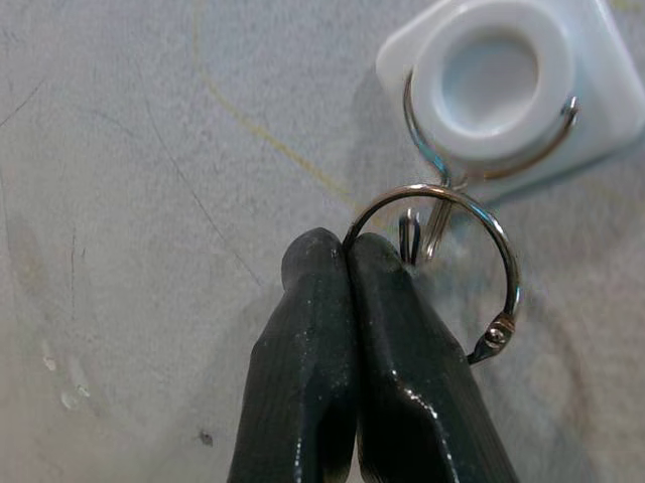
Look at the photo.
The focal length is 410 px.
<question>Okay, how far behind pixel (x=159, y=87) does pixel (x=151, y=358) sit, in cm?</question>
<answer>From the camera, pixel (x=151, y=358) is more distant than pixel (x=159, y=87) by 4.3 cm.</answer>
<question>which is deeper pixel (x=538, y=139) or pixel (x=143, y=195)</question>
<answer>Measured from the camera, the farther of pixel (x=538, y=139) and pixel (x=143, y=195) is pixel (x=143, y=195).</answer>
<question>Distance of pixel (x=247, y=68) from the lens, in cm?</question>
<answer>From the lens, pixel (x=247, y=68) is about 12.6 cm away.</answer>
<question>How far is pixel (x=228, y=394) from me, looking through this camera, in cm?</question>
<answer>In camera coordinates, pixel (x=228, y=394) has a depth of 16.4 cm.</answer>
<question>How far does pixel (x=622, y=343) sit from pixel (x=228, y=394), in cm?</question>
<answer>The estimated distance from pixel (x=622, y=343) to pixel (x=228, y=394) is 13.5 cm.</answer>
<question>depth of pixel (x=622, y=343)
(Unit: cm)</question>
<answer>The photo places pixel (x=622, y=343) at a depth of 8.4 cm.</answer>
